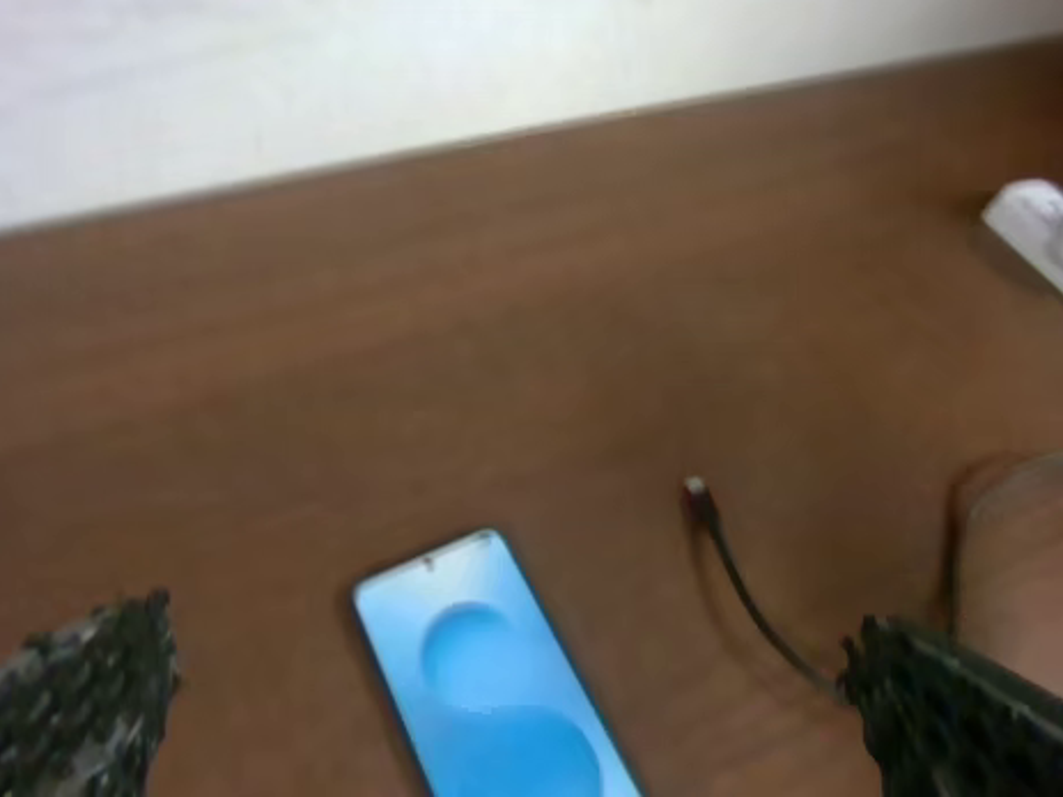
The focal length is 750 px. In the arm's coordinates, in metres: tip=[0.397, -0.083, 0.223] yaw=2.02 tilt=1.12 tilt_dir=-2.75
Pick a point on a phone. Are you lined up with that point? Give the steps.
Phone: at (503, 724)
Where the gripper would land if lowered straight down: below the picture
Offset right in the picture: about 0.019 m
Offset up in the picture: about 0.043 m
Picture right, in the arm's axes = (cos(yaw), sin(yaw)) = (cos(2.02), sin(2.02)) = (-0.434, 0.901)
Picture up, in the arm's axes = (-sin(yaw), cos(yaw)) = (-0.901, -0.434)
Move = offset right * picture right + offset up * picture up = 0.019 * (-0.434, 0.901) + 0.043 * (-0.901, -0.434) = (-0.047, -0.002) m
Target = tip + move = (0.397, -0.083) + (-0.047, -0.002) = (0.350, -0.085) m
Length of the move = sqrt((-0.047)^2 + (-0.002)^2) = 0.047 m
Lined up (within 0.02 m)? 0.047 >= 0.02, so no
